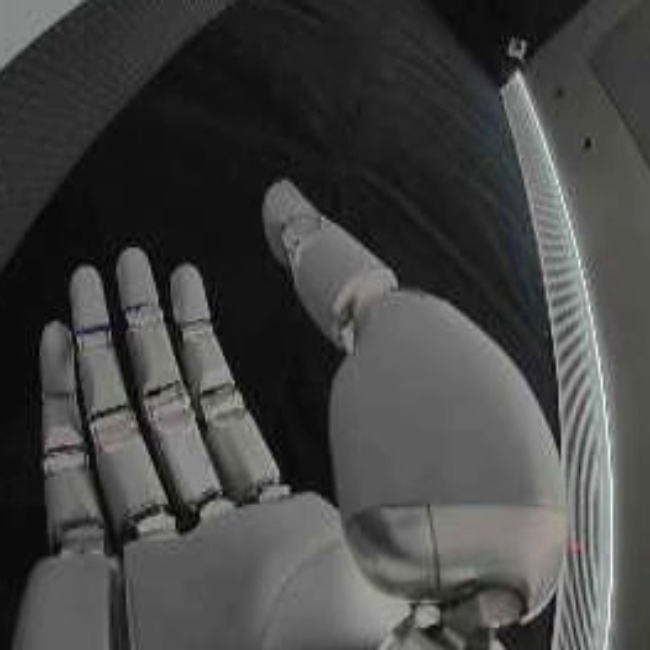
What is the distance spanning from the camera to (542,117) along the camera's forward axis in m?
2.109

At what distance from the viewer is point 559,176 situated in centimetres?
186.8

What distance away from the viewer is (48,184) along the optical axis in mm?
210

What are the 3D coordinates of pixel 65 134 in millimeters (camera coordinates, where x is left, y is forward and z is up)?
(214, 203, 126)

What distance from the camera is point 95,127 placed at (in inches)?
9.78

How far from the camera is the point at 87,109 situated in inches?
8.62

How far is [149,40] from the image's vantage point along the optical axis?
0.263 meters

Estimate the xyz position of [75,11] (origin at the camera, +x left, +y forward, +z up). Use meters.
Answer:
(0.155, 0.133, 0.160)

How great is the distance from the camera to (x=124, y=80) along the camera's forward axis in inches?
10.20

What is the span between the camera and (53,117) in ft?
0.568

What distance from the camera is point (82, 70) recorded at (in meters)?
0.180
